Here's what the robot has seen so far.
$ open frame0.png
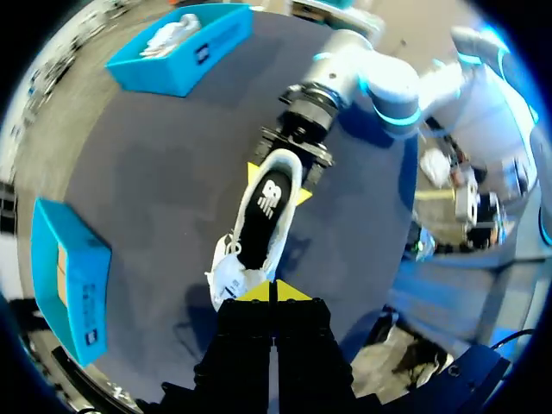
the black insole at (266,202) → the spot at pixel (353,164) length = 21.8 cm
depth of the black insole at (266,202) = 29.8 cm
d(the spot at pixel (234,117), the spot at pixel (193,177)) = 15.9 cm
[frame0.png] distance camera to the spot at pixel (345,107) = 26.3 cm
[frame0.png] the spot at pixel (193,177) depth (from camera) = 33.0 cm
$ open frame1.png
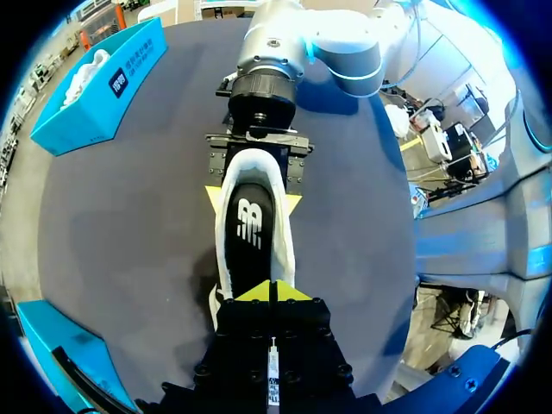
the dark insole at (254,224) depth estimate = 21.6 cm
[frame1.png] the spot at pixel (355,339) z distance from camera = 24.2 cm
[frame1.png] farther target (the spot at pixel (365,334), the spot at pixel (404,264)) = The spot at pixel (404,264)
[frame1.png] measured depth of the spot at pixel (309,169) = 29.0 cm
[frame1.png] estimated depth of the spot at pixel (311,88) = 33.7 cm
